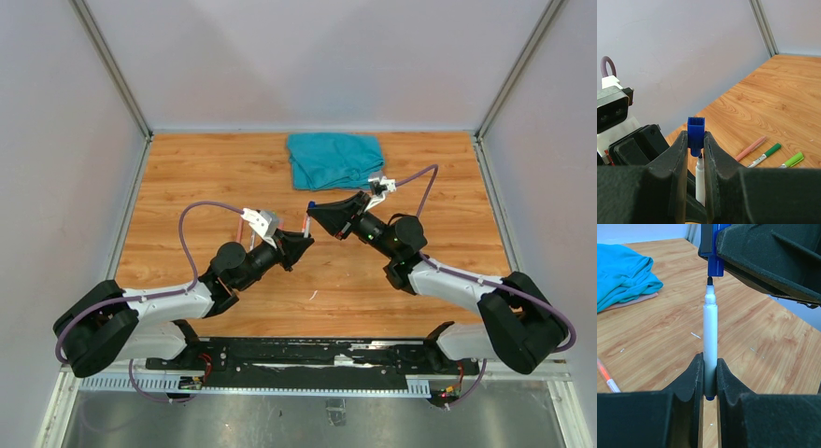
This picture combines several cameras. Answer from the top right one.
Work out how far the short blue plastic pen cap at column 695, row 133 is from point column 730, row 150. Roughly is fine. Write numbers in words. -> Three hundred seventy-nine millimetres.
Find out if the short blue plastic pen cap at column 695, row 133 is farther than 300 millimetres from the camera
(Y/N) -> N.
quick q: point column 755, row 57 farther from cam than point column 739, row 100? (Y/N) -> Y.
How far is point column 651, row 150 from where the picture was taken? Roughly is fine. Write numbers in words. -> Two hundred seven millimetres.
